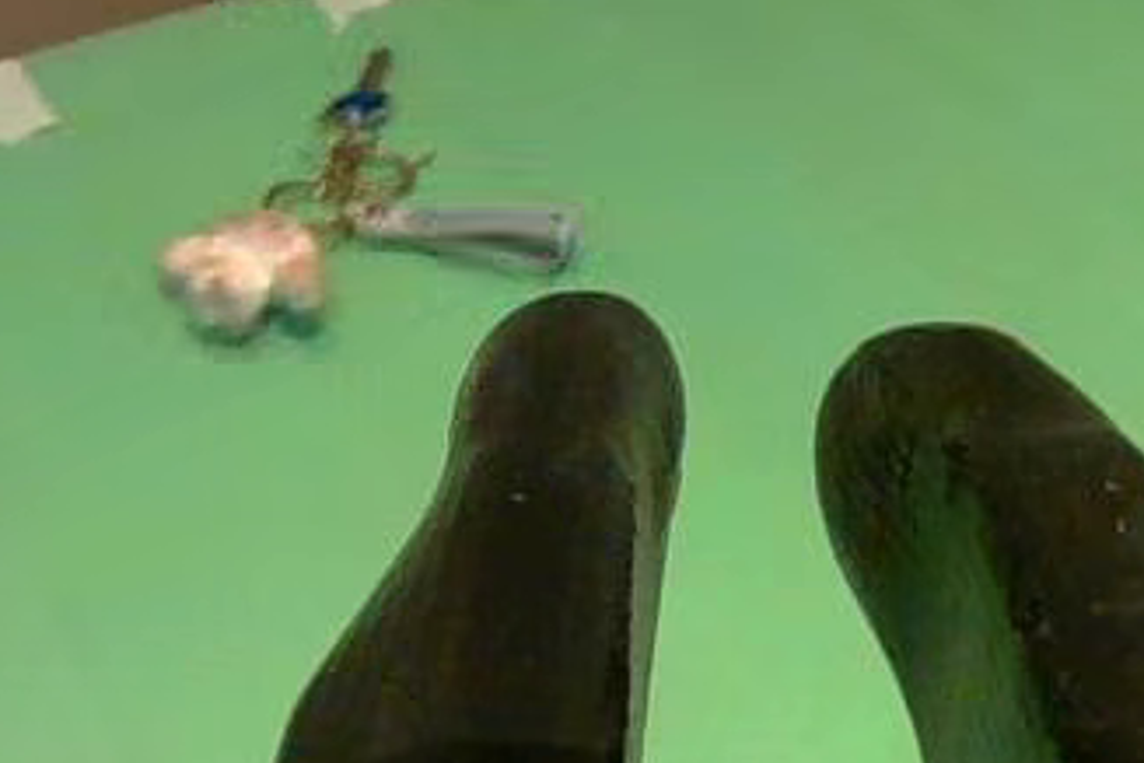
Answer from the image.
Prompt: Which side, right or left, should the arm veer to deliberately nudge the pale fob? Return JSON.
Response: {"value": "left"}

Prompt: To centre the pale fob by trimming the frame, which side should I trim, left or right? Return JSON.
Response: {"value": "right"}

